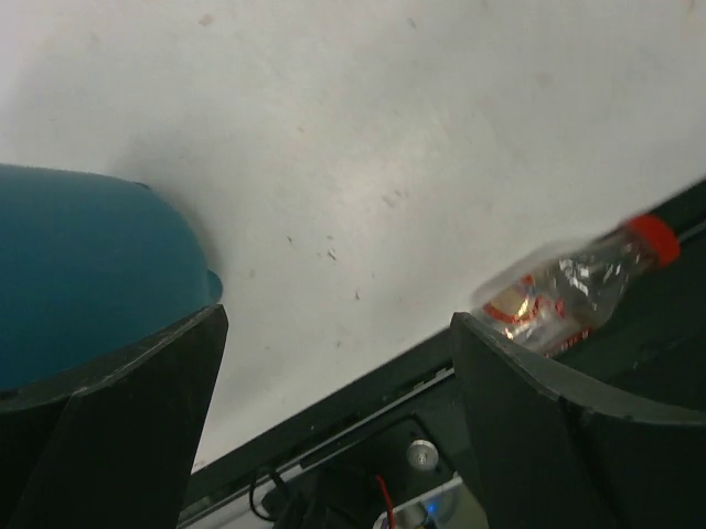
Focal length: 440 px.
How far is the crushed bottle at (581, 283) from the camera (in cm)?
29.9
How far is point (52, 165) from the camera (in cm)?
45.5
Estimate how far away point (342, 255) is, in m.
0.39
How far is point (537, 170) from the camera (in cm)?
33.0
